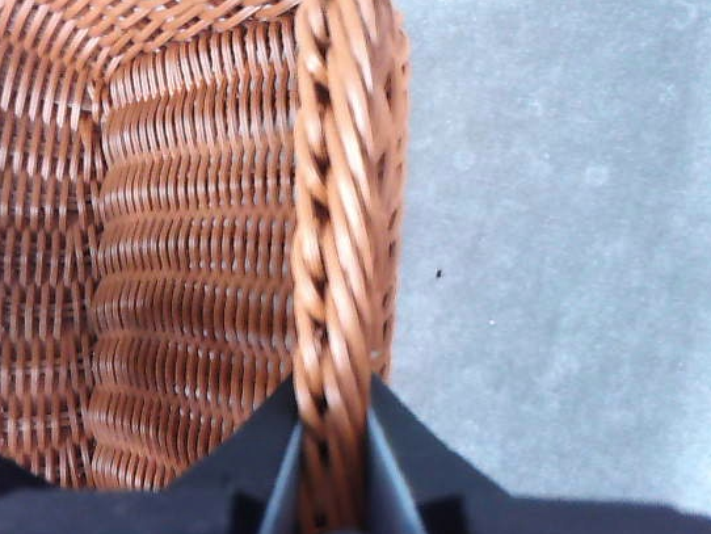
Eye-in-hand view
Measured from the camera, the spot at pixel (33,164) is 220 mm away.
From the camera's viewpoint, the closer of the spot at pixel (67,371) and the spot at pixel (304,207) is the spot at pixel (304,207).
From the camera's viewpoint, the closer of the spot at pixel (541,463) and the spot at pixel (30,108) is the spot at pixel (30,108).
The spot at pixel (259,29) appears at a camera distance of 198 mm.
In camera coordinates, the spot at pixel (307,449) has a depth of 94 mm.
